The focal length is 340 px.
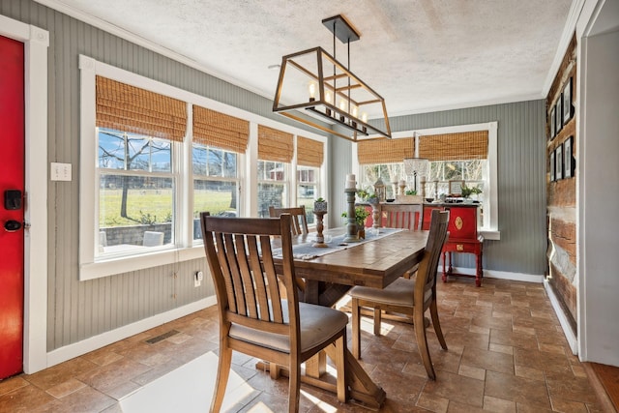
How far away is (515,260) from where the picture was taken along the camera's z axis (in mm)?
4602

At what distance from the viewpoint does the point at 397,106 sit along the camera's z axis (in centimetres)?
502

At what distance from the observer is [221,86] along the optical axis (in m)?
3.69

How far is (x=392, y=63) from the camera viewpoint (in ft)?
11.1

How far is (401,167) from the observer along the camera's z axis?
17.9 ft

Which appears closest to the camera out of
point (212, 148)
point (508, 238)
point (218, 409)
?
point (218, 409)

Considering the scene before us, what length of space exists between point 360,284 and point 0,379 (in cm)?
234

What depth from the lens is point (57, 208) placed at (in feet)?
7.71

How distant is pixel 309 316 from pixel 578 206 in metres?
2.07

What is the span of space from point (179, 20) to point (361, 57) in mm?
1622

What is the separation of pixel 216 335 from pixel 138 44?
253 centimetres

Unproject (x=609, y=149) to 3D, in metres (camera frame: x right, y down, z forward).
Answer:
(1.99, -0.38, 2.23)

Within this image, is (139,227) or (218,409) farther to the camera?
(139,227)

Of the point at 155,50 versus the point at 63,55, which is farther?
the point at 155,50

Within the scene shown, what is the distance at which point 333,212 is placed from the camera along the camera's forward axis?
5934mm

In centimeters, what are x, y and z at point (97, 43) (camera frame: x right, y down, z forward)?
(-161, -124, 256)

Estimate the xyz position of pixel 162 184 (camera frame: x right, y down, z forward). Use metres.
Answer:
(-1.39, -0.21, 3.19)

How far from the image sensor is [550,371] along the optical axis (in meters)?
2.18

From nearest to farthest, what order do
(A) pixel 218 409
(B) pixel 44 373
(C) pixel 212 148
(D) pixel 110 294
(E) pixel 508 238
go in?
(A) pixel 218 409
(B) pixel 44 373
(D) pixel 110 294
(C) pixel 212 148
(E) pixel 508 238

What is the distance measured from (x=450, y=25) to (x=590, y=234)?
72.4 inches

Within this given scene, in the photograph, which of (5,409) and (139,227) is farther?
(139,227)

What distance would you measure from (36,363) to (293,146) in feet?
12.0

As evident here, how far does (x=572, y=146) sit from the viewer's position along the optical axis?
9.06ft
